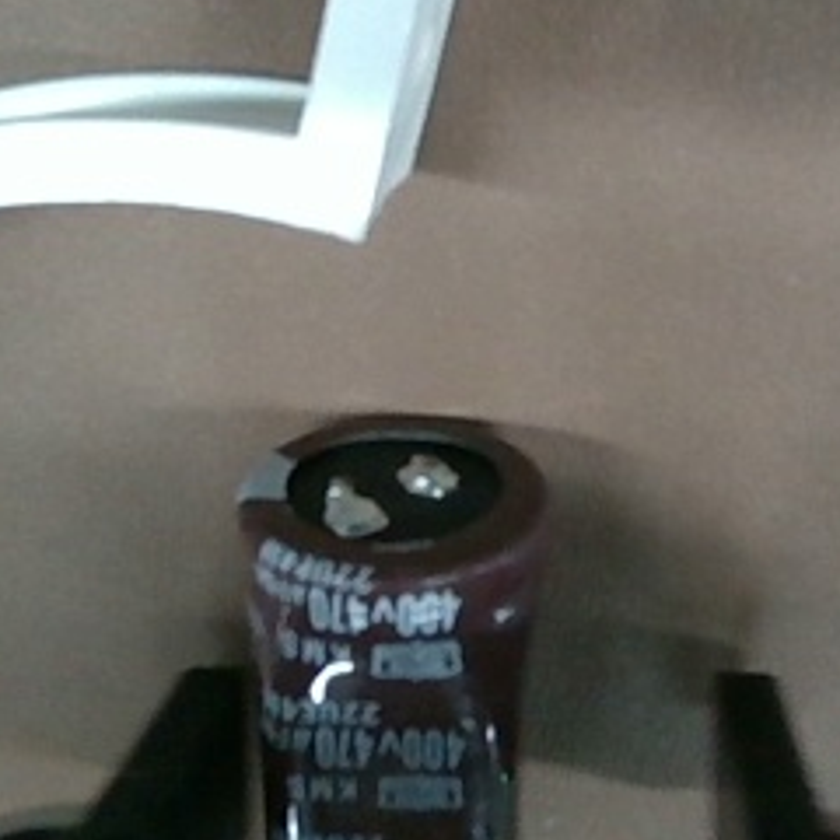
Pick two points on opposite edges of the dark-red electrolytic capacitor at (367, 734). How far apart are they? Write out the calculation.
Real span: about 2.5 cm
Edge pixels: (257, 728), (519, 744)
Apparent span = sqrt((519 - 257)^2 + (744 - 728)^2) = 262 px
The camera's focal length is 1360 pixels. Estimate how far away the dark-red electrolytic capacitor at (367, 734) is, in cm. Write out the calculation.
Depth = focal length * real span / apparent span = 1360 * 2.5 / 262 = 13.0 cm
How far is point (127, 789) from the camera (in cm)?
13.0
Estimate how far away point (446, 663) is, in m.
0.123
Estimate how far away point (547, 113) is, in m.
0.133
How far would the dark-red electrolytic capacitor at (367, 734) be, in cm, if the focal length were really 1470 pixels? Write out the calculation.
Depth = focal length * real span / apparent span = 1470 * 2.5 / 262 = 14.0 cm
